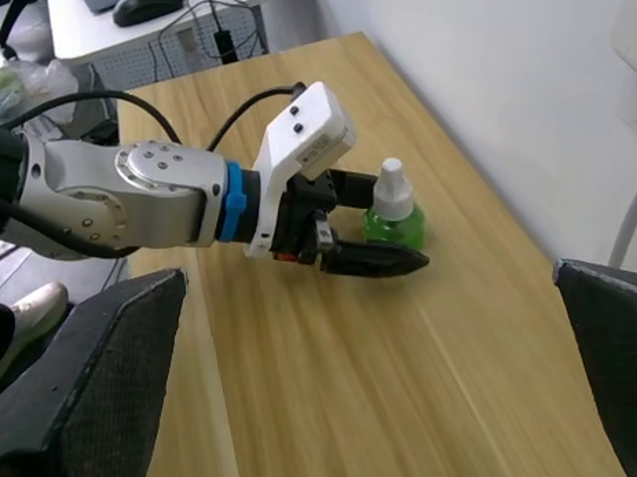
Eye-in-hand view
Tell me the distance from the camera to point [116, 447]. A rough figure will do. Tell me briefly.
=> Looks like 71 mm.
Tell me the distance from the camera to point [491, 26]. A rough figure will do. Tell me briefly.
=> Looks like 373 mm.
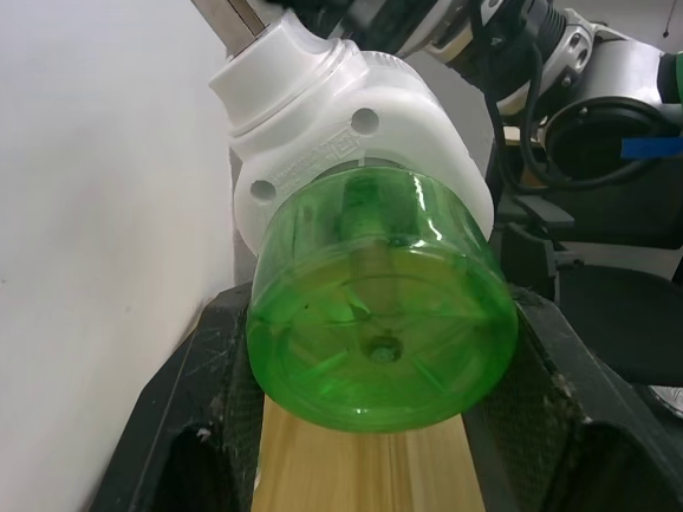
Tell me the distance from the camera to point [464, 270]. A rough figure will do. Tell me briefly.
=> Looks like 65 mm.
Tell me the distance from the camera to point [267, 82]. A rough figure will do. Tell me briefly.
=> Looks like 92 mm.
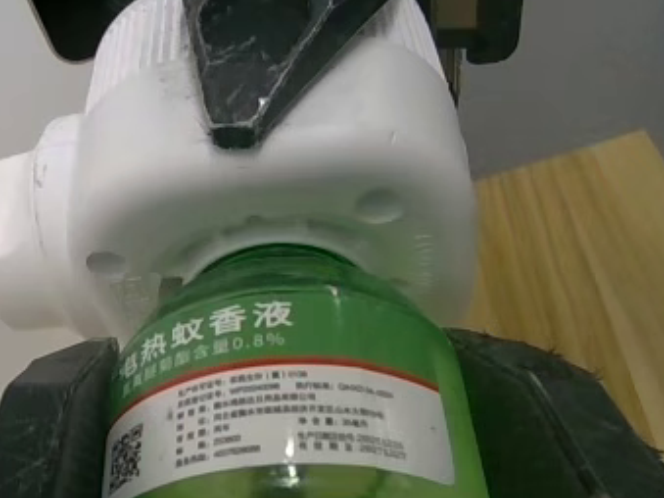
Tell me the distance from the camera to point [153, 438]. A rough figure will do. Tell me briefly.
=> Looks like 69 mm.
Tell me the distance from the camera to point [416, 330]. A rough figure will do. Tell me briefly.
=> Looks like 78 mm.
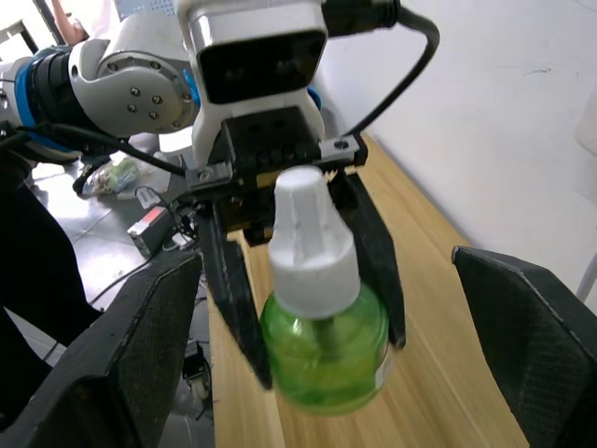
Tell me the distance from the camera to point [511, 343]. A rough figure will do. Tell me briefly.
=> Looks like 77 mm.
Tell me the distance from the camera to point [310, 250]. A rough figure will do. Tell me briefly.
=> Looks like 95 mm.
